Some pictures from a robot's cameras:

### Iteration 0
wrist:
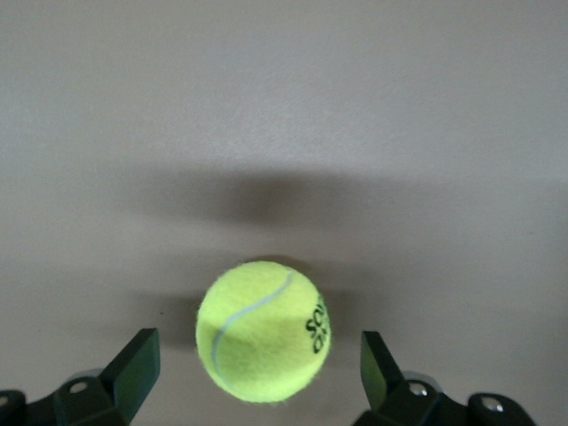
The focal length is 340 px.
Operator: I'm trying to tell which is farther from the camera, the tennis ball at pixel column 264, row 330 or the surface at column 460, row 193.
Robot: The surface at column 460, row 193.

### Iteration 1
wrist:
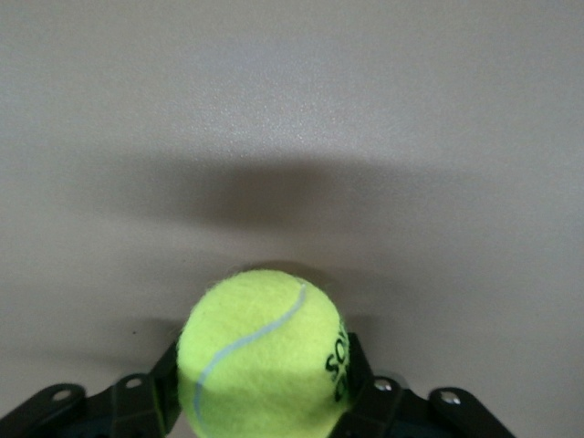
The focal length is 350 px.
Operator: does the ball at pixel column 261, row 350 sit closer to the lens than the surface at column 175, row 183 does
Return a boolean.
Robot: True
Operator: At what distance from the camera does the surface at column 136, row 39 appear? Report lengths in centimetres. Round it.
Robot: 15cm.

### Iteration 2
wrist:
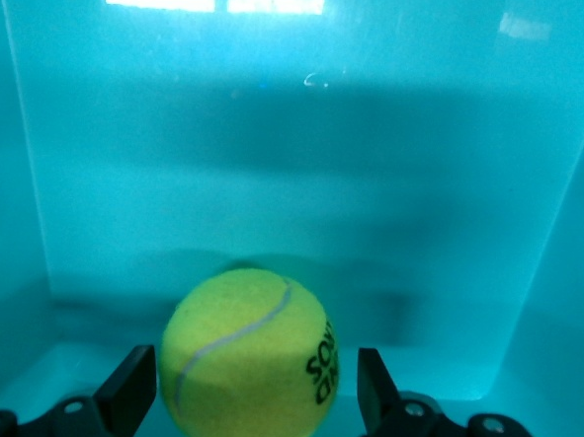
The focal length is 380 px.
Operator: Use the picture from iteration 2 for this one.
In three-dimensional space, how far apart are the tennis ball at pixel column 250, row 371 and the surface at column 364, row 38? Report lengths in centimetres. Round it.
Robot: 13cm.
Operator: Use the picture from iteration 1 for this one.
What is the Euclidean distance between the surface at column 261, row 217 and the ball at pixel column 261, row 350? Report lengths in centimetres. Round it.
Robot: 7cm.

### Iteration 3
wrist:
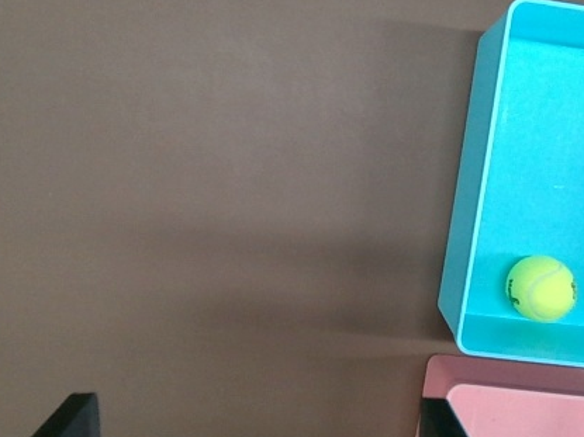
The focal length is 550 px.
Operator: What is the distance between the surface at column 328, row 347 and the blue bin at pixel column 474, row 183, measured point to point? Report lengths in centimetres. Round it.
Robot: 24cm.
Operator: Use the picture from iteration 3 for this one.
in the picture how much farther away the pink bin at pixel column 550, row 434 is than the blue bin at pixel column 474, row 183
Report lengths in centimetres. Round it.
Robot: 10cm.
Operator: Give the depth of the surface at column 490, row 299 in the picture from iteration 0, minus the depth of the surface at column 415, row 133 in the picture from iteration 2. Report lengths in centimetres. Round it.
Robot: 5cm.
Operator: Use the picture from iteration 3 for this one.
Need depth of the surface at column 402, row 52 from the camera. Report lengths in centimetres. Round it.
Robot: 57cm.
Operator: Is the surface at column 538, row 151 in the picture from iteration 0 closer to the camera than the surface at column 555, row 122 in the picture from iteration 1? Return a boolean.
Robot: False
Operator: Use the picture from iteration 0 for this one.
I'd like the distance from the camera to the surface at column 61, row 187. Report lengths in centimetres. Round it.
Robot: 20cm.
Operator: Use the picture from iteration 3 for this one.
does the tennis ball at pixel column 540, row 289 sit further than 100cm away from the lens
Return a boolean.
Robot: False
